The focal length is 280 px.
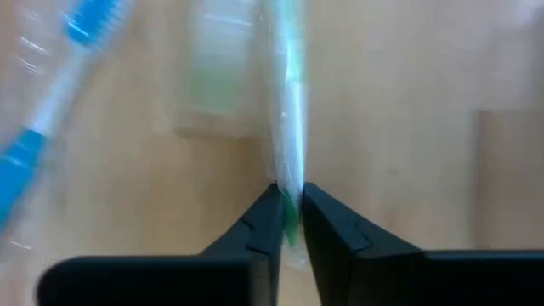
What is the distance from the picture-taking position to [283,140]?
0.11 m

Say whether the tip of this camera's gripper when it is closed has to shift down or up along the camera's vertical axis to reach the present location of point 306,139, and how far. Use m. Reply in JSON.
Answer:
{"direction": "up", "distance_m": 0.023}

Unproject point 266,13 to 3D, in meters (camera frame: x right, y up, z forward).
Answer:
(-0.002, 0.053, 0.107)

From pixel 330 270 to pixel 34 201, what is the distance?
0.374ft

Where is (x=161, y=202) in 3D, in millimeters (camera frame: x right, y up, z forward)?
(-44, -21, 111)

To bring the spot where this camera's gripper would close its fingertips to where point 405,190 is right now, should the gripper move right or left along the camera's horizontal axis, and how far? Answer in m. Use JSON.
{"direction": "right", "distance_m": 0.046}

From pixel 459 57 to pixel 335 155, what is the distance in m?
0.07

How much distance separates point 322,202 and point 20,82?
4.67 inches

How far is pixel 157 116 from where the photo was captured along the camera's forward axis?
107mm

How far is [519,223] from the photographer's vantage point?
11.9cm

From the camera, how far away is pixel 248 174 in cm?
11.1

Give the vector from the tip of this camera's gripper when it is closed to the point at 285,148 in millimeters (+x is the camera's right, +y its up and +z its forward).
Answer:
(-5, 19, -1)

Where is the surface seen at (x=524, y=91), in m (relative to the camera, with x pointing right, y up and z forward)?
(0.107, 0.025, 0.115)

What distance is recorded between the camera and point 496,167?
116 millimetres

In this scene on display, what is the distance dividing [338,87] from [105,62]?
90 mm

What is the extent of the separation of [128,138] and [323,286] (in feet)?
0.29

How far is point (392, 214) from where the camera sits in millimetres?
115

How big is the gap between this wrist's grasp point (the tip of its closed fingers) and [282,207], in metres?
0.02

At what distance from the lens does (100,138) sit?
10.7 centimetres

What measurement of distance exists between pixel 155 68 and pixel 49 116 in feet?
0.14

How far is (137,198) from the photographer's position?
0.362 ft

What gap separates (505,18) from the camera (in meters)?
0.11
